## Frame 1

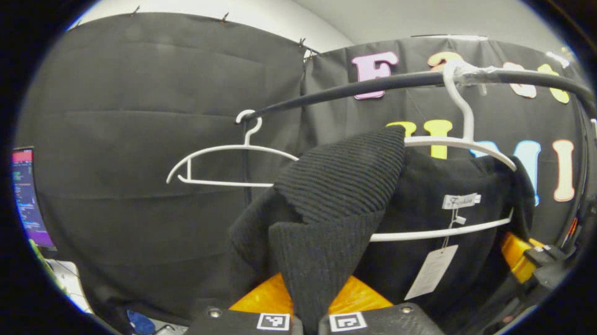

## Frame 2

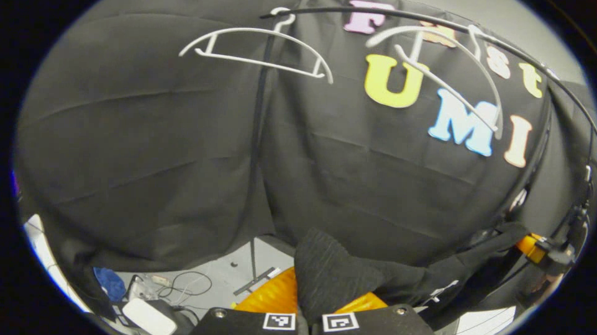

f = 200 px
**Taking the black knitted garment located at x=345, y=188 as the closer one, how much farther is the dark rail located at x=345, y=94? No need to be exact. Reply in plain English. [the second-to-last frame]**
Measured from the camera, the dark rail located at x=345, y=94 sits behind the black knitted garment located at x=345, y=188 by 0.17m.

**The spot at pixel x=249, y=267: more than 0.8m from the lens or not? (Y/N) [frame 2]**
Y.

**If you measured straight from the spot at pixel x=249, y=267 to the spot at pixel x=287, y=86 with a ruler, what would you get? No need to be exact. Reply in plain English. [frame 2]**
Between the spot at pixel x=249, y=267 and the spot at pixel x=287, y=86, the distance is 1.29m.

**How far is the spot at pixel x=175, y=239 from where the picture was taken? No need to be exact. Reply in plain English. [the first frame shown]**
The range from the camera to the spot at pixel x=175, y=239 is 0.73m.

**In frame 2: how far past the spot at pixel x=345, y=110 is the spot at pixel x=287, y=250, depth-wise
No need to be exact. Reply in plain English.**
Relative to the spot at pixel x=345, y=110, the spot at pixel x=287, y=250 is further back by 0.30m.

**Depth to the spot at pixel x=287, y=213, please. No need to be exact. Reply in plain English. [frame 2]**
The camera is separated from the spot at pixel x=287, y=213 by 1.30m.

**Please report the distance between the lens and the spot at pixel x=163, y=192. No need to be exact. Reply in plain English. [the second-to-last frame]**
The distance from the camera to the spot at pixel x=163, y=192 is 0.70m.

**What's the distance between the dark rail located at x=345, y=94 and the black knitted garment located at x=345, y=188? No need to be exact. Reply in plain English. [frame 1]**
As the crow flies, the dark rail located at x=345, y=94 to the black knitted garment located at x=345, y=188 is 0.22m.

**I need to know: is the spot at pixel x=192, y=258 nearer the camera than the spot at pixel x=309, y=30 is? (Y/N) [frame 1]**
Y.

